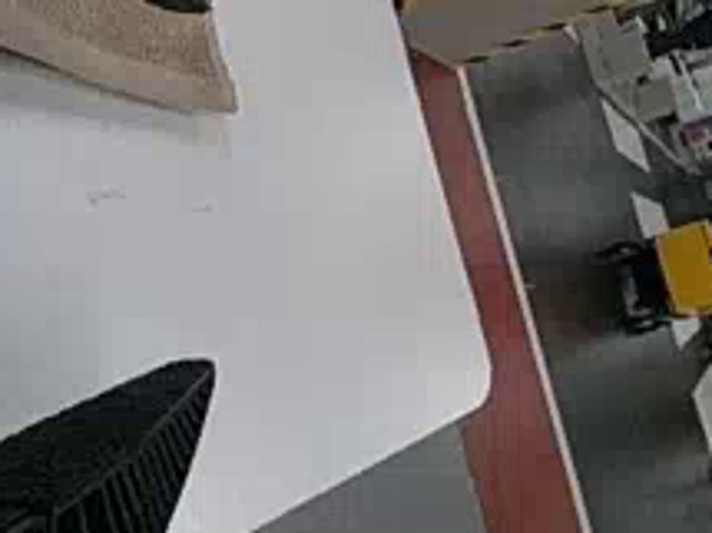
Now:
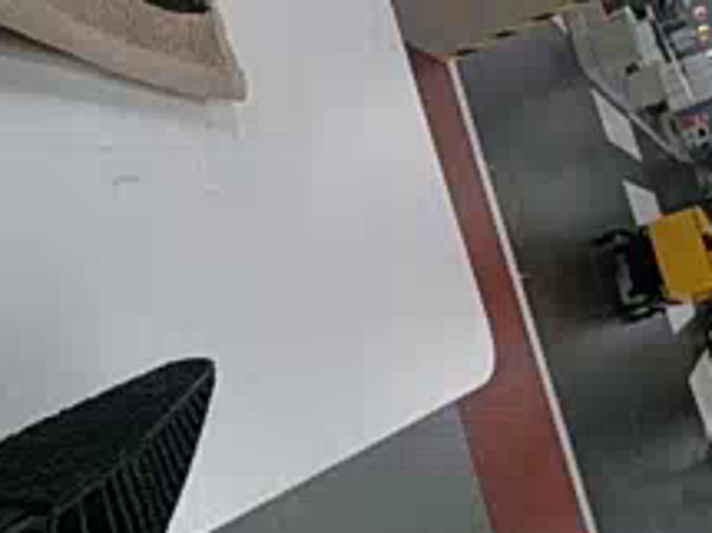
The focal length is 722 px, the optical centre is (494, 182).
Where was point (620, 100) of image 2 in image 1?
[630, 112]
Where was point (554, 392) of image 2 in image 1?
[556, 404]
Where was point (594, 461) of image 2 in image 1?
[595, 475]
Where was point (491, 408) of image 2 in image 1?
[490, 420]
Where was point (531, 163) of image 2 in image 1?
[539, 173]
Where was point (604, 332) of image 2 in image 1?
[606, 345]
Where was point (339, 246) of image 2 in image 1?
[332, 264]
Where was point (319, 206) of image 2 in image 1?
[312, 223]
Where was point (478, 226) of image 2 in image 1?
[484, 235]
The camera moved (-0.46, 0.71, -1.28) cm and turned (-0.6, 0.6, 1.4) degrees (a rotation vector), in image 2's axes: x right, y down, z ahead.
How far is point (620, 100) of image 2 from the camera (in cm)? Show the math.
Same point in image 1: (630, 112)
Lens distortion: small
With the camera's turn undone = (630, 112) rotated by (0.6, -0.6, -1.4) degrees = (620, 101)
Disparity in y = 101 - 100 = 1 px, too small to triangulate
Estimated depth ~ 801.1 cm
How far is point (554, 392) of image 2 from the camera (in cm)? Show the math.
Same point in image 1: (556, 404)
Lens distortion: small
With the camera's turn undone = (556, 404) rotated by (0.6, -0.6, -1.4) degrees = (553, 394)
Disparity in y = 394 - 392 = 2 px, too small to triangulate
Estimated depth ~ 311.0 cm
